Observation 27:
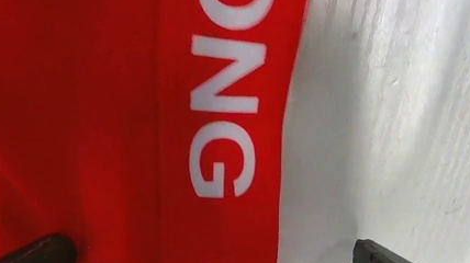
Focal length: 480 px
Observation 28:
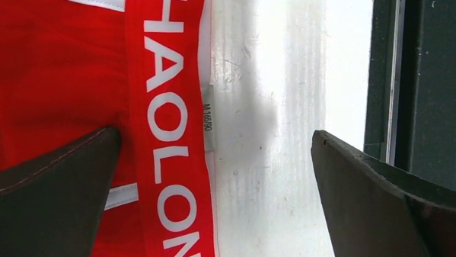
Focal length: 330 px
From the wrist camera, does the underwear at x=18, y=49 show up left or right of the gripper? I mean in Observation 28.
Going by the photo, left.
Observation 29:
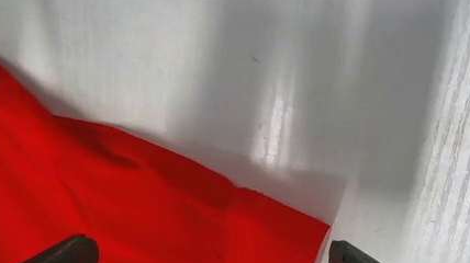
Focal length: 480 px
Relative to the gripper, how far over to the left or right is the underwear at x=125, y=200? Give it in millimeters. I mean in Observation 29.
Roughly 37 millimeters to the left for the underwear at x=125, y=200.
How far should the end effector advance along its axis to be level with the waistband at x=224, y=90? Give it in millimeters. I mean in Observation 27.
Approx. 18 millimeters.
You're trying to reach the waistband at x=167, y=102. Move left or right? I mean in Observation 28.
I'm going with left.
